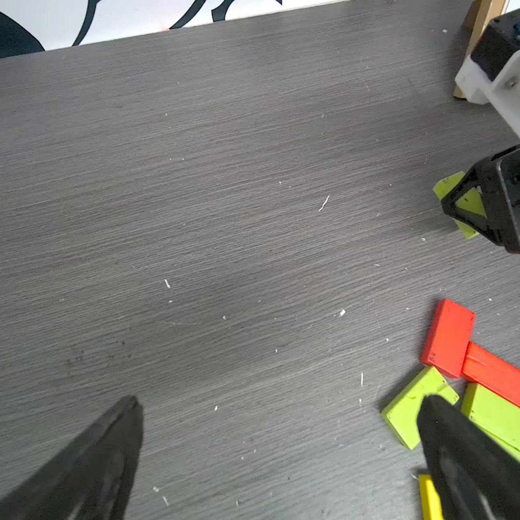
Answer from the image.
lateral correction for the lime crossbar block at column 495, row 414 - Right.
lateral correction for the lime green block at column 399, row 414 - Right.
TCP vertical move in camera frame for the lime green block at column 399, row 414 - Down.
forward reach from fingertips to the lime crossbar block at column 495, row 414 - 9.3 cm.
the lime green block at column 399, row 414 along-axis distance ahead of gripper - 9.2 cm.
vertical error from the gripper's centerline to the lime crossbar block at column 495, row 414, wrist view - Down by 13.3 cm.
